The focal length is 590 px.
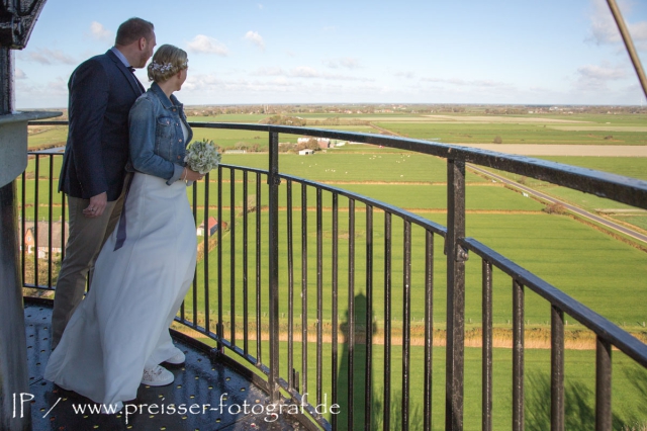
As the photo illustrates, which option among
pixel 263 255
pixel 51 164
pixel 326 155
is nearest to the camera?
pixel 51 164

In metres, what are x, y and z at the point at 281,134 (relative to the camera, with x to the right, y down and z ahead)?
(-0.17, -0.33, 2.38)

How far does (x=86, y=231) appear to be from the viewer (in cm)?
254

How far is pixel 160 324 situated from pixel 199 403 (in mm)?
371

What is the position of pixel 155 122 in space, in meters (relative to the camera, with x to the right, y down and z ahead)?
(-0.67, -0.37, 2.33)

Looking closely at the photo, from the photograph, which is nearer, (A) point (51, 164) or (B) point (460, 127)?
(A) point (51, 164)

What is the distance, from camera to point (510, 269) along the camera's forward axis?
1.04m

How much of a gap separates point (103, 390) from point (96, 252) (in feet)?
2.08

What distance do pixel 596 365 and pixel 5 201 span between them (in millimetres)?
1658

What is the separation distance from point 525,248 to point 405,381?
45.2 meters

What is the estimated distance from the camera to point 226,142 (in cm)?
6838

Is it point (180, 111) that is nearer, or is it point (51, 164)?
point (180, 111)

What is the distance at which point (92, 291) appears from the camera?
91.3 inches

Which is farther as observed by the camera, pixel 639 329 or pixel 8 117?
pixel 639 329

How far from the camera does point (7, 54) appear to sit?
168cm

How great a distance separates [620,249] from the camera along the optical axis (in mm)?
45938

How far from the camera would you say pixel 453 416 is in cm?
132

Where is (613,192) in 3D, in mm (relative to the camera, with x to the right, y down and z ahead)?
(347, -27, 705)

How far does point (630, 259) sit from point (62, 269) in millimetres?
47908

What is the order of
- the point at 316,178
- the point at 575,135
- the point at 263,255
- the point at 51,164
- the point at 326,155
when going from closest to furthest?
the point at 51,164, the point at 263,255, the point at 316,178, the point at 575,135, the point at 326,155

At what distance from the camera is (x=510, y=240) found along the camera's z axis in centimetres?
4428

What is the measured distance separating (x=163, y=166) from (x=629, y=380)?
29241 millimetres

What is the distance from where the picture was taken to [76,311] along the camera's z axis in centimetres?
237
